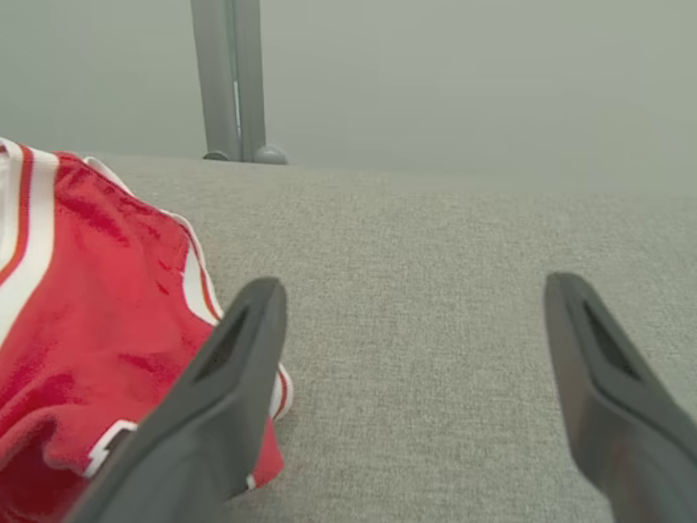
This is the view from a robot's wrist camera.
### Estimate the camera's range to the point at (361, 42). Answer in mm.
730 mm or so.

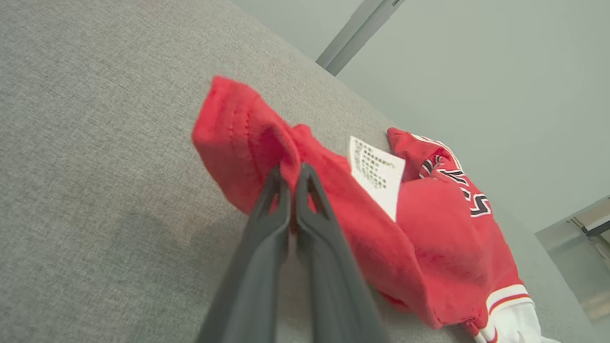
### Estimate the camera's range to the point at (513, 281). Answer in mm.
329 mm or so.

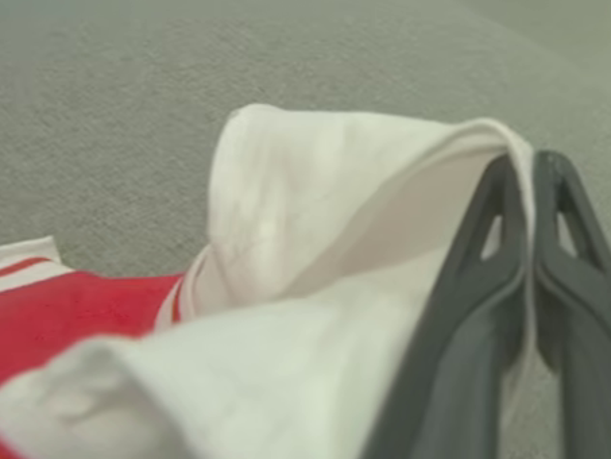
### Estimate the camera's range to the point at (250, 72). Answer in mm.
384 mm or so.

